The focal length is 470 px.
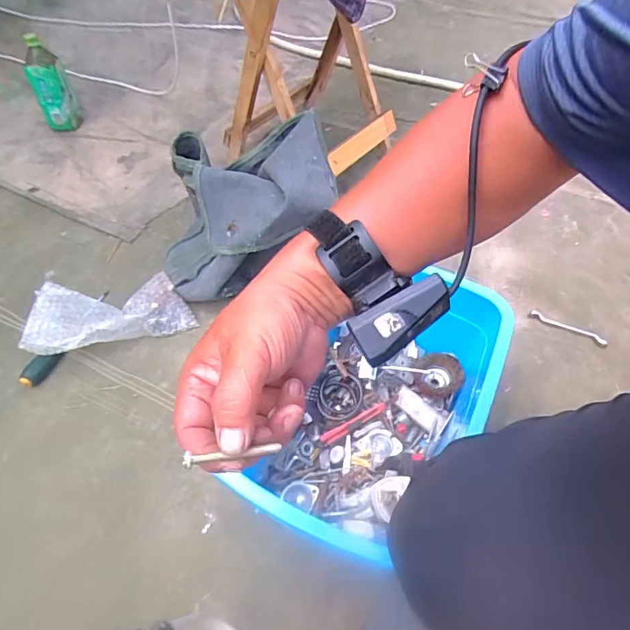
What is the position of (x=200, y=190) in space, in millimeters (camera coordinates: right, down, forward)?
(-187, -203, 780)

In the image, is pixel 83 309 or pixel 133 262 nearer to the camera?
pixel 83 309

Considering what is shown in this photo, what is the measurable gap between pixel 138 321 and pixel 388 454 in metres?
0.480

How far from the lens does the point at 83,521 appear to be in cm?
66.6

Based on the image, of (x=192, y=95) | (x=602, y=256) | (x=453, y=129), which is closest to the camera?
(x=453, y=129)

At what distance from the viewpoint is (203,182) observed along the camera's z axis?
0.766 meters

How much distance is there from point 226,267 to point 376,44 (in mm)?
1172

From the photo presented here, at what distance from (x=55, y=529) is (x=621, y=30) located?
0.795m

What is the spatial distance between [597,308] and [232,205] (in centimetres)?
69.7

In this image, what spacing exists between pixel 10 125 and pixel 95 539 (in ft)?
3.756

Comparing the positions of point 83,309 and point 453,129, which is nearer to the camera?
point 453,129

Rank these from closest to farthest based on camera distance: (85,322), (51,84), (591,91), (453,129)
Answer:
1. (591,91)
2. (453,129)
3. (85,322)
4. (51,84)

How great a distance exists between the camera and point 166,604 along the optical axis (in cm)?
60.8

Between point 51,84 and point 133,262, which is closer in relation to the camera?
point 133,262

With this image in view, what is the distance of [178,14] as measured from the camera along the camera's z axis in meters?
1.767

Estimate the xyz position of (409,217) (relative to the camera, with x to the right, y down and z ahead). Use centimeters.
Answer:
(6.3, -6.5, 31.2)

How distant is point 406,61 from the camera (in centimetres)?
158.2

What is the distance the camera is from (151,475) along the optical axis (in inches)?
27.97

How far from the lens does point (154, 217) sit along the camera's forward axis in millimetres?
1052

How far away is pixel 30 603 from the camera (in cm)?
60.6

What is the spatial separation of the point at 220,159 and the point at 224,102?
0.238 m

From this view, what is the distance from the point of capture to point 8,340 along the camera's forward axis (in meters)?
0.858

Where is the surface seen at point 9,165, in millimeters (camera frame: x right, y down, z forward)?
(-739, -361, 1171)
